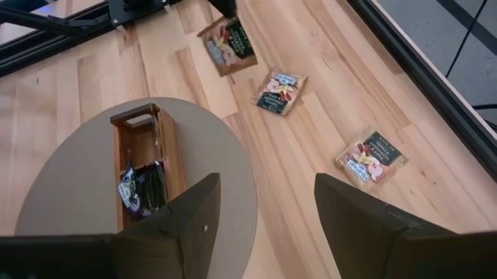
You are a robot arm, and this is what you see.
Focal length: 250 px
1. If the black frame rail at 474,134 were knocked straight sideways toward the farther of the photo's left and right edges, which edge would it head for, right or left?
Left.
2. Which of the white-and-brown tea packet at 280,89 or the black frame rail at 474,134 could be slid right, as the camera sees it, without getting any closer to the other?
The black frame rail.
